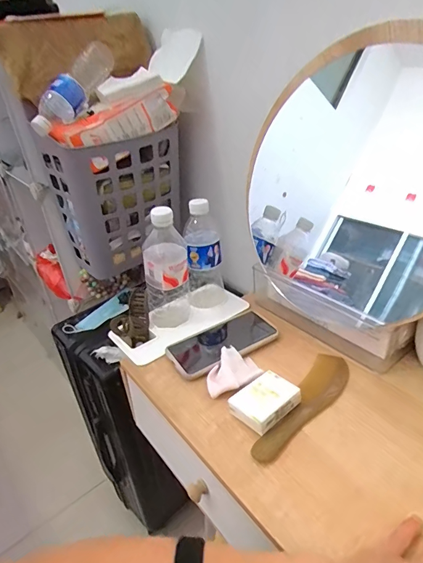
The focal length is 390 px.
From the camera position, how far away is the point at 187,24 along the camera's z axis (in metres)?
0.74

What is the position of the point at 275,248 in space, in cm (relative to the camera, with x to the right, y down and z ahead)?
(12.8, -6.6, 77.4)

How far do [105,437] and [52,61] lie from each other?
81.1 cm

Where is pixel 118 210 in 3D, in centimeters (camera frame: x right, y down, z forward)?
(-19.7, -14.9, 81.4)

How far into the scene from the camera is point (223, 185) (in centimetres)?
79.7

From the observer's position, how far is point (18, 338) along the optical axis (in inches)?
66.46

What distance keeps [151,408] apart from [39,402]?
1.33 m

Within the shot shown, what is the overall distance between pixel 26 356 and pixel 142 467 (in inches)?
39.92

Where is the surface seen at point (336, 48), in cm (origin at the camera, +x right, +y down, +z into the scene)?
(17.3, -32.2, 53.3)

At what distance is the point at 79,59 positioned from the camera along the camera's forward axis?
2.507ft

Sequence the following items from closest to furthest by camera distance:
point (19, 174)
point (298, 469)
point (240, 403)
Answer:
point (298, 469)
point (240, 403)
point (19, 174)

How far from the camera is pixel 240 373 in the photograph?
1.765 feet

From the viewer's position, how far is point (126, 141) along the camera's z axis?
74.5 centimetres

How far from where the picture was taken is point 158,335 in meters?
0.63

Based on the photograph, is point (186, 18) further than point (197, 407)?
Yes

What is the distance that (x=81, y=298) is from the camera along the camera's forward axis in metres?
0.97

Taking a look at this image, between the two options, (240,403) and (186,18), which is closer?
(240,403)

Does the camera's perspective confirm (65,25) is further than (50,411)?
No

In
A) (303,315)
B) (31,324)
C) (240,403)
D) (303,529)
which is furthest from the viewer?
(31,324)

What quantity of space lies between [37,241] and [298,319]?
0.90m

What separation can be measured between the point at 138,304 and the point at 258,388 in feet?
0.85

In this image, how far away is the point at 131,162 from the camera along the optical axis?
30.48 inches

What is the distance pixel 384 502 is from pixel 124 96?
72.9cm
